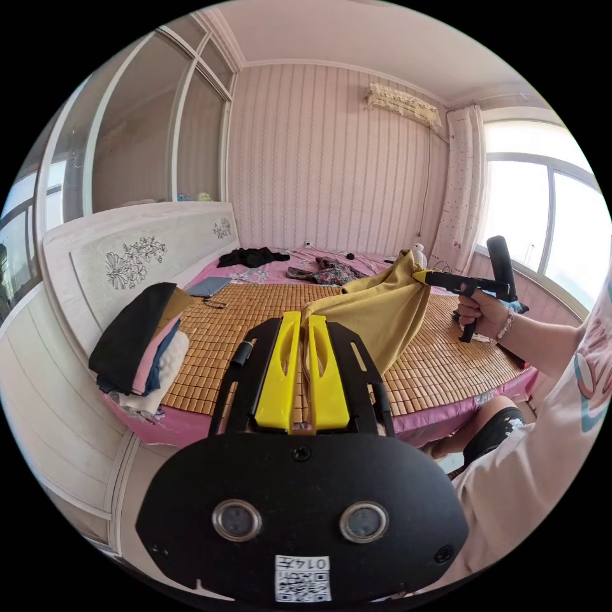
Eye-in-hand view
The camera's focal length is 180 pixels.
**Which is closest to the camera between the bed located at (440, 373) and the mat located at (255, 306)?**
the bed

**Length of the straight line joining the mat located at (255, 306) and the bed located at (440, 373)? A rough figure will do.**
approximately 82 cm

**How far is pixel (411, 167) to pixel (202, 327)? A rough figure will do.**
approximately 259 cm

**What's the z-distance of pixel (299, 413) from the camera? A rough figure will do.**
approximately 39 cm

**If you stretched a string from pixel (258, 260) straight to pixel (254, 162), how long would it be? A rough figure will do.**
approximately 120 cm

**Estimate the camera's range to pixel (422, 411). A rough figure will do.**
approximately 40 cm

**Let me know the depth of pixel (258, 260). A rough figure will do.**
approximately 141 cm

**Estimate the real-world distance between pixel (299, 413) and pixel (422, 411). A rough figure will do.**
approximately 35 cm

